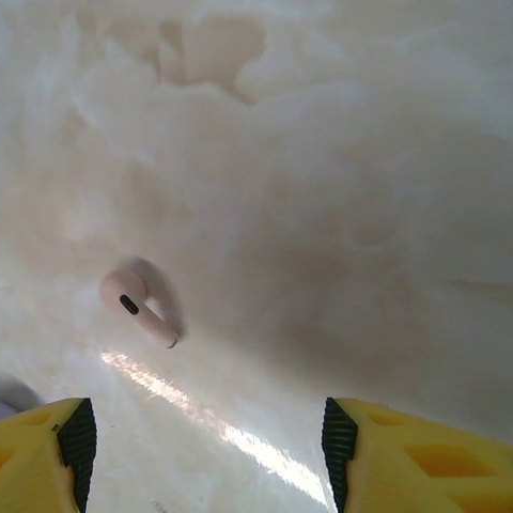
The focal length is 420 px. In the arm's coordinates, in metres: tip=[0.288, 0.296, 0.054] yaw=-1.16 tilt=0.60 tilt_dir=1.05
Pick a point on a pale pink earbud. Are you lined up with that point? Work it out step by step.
Pale pink earbud: at (123, 288)
Going straight down, the gripper lands at: (261, 373)
Offset right in the image ≈ -0.044 m
Offset up in the image ≈ 0.028 m
Image right, in the arm's axes = (cos(yaw), sin(yaw)) = (cos(-1.16), sin(-1.16)) = (0.399, -0.917)
Image up, in the arm's axes = (-sin(yaw), cos(yaw)) = (0.917, 0.399)
Move = offset right · image right + offset up · image up = -0.044 · (0.399, -0.917) + 0.028 · (0.917, 0.399) = (0.008, 0.052) m
New position = tip + move = (0.288, 0.296) + (0.008, 0.052) = (0.296, 0.348) m
Length of the move = √(0.008² + 0.052²) = 0.053 m
Lined up (within 0.02 m)? 0.053 ≥ 0.02, so no
